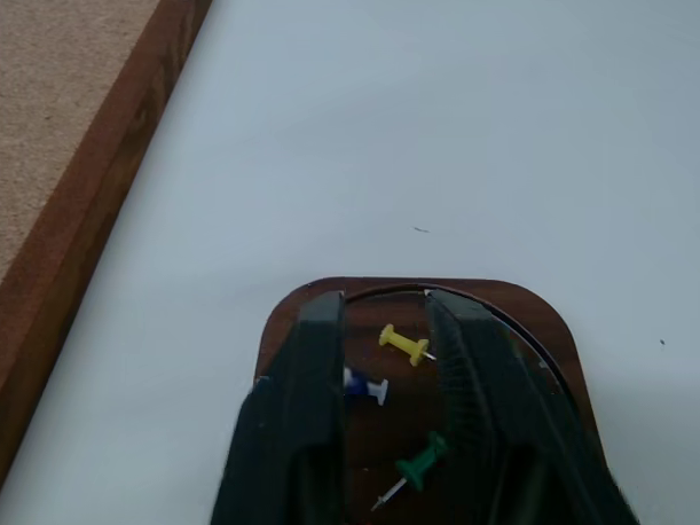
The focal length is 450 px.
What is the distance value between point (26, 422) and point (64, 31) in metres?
0.206

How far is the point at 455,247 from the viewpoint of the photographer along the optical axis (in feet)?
0.537

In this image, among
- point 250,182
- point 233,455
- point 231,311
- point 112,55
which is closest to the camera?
point 233,455

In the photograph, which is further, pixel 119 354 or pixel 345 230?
pixel 345 230

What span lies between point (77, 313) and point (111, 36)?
16.0 centimetres

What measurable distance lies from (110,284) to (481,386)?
13.4 centimetres

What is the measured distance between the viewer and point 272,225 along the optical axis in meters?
0.170

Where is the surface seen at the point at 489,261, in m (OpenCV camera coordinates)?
(0.049, 0.000, 0.160)

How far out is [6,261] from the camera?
0.487 feet

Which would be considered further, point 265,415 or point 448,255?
point 448,255

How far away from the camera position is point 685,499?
0.115 m

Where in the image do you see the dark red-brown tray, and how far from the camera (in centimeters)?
(528,306), 14.3 centimeters

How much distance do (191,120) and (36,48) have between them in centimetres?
9.9

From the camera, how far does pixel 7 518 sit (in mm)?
114

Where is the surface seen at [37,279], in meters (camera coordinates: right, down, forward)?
(-0.101, 0.005, 0.142)

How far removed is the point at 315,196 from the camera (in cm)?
17.9

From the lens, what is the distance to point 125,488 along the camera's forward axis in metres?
0.116

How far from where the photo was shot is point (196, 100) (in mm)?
214
